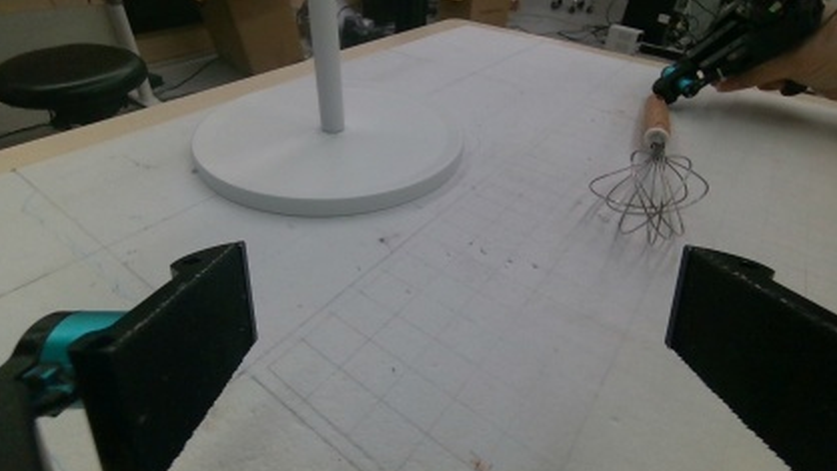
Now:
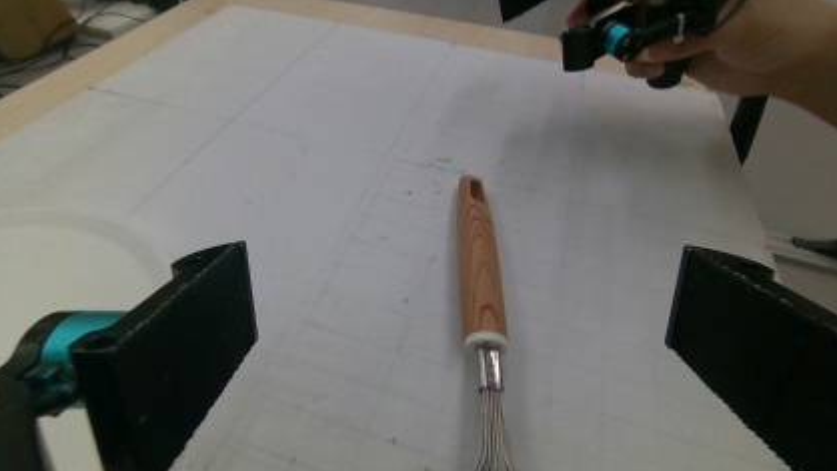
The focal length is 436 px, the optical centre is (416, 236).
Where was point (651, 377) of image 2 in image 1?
[762, 222]
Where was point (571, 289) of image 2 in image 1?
[708, 179]
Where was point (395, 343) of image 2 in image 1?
[581, 174]
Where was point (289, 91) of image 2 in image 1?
[509, 68]
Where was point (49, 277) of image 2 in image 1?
[387, 110]
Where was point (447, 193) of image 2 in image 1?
[620, 126]
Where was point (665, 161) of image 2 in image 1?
[805, 139]
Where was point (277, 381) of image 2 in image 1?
[509, 172]
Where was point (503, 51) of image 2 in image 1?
hidden
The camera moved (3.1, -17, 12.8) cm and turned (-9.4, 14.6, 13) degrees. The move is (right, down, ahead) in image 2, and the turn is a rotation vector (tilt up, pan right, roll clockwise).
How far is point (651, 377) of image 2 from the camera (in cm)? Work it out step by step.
Match in image 1: (762, 222)
Lens distortion: small
Corrected for the turn = (762, 222) rotated by (9.4, -14.6, -13) degrees = (599, 99)
Disparity in y = 99 - 377 = -278 px
Pixels from centre = 99 - 236 = -137 px
Depth = (focal length · move down - pixels from centre · move ahead) / disparity = (436 · (-17) - (-137) · 12.8) / (-278) = (-7412 - (-1753.6)) / (-278) = -5658.4 / (-278) = 20.4 cm
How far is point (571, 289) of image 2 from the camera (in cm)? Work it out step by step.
Match in image 1: (708, 179)
Lens distortion: small
Corrected for the turn = (708, 179) rotated by (9.4, -14.6, -13) degrees = (552, 67)
Disparity in y = 67 - 289 = -222 px
Pixels from centre = 67 - 236 = -169 px
Depth = (focal length · move down - pixels from centre · move ahead) / disparity = (436 · (-17) - (-169) · 12.8) / (-222) = (-7412 - (-2163.2)) / (-222) = -5248.8 / (-222) = 23.6 cm
